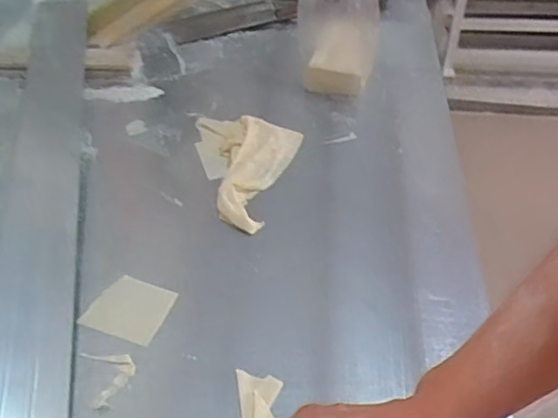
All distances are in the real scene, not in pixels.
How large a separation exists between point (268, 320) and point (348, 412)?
288 mm

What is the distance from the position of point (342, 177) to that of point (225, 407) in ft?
1.337

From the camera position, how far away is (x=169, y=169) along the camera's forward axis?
82.5 cm

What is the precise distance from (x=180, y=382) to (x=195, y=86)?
1.808ft

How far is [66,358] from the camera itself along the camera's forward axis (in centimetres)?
60.9

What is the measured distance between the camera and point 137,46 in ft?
3.357

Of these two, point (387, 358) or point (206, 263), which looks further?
point (206, 263)

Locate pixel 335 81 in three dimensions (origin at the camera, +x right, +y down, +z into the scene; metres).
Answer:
(0.093, -0.211, 0.959)

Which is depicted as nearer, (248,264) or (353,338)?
(353,338)

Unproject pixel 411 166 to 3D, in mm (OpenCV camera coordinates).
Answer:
(209, -67, 911)

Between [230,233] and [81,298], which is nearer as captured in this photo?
[81,298]

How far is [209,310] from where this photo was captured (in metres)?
0.674

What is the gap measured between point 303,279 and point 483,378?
37.8 centimetres

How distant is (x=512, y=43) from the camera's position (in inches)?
100.48

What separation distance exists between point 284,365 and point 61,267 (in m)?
0.286

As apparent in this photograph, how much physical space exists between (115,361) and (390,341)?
302mm

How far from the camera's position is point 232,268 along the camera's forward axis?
0.723 m

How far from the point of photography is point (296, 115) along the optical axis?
939 millimetres

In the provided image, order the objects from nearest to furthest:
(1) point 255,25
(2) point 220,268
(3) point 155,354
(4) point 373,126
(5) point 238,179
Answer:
(3) point 155,354 → (2) point 220,268 → (5) point 238,179 → (4) point 373,126 → (1) point 255,25

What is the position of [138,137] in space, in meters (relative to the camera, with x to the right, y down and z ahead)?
(-0.215, -0.109, 0.885)

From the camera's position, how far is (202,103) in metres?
0.942

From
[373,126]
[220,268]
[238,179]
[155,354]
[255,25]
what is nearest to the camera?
[155,354]

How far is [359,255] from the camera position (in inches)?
30.38
